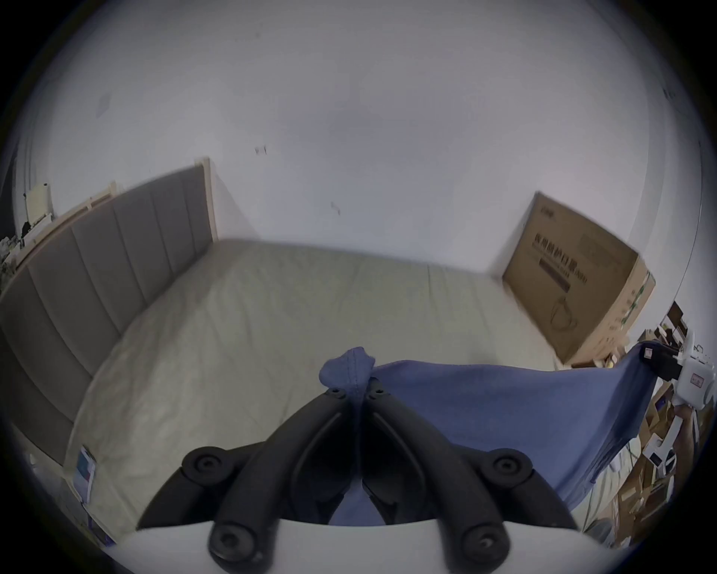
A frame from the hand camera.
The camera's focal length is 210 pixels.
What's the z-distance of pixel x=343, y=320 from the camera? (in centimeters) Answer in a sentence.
The z-distance from the camera to pixel x=343, y=320 is 57.1 cm.
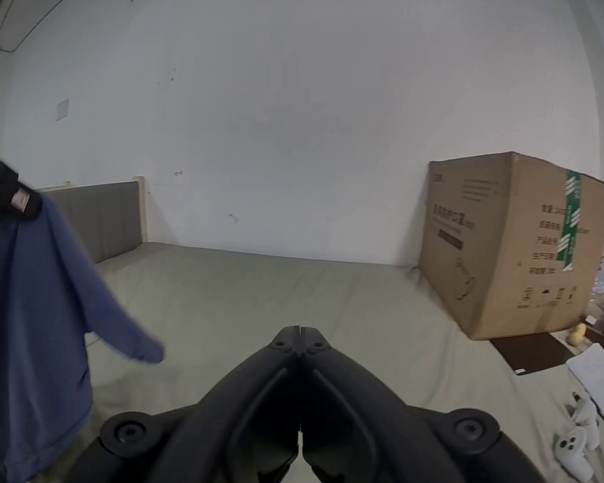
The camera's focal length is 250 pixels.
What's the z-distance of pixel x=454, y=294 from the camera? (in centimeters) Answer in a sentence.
The z-distance from the camera to pixel x=454, y=294 is 69.4 cm.
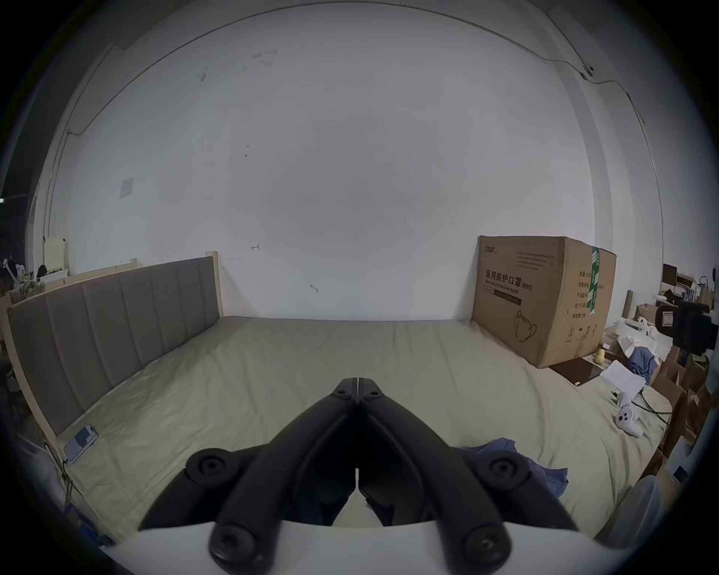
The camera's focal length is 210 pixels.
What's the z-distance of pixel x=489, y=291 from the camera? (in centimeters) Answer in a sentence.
The z-distance from the camera to pixel x=489, y=291 is 99.6 cm.
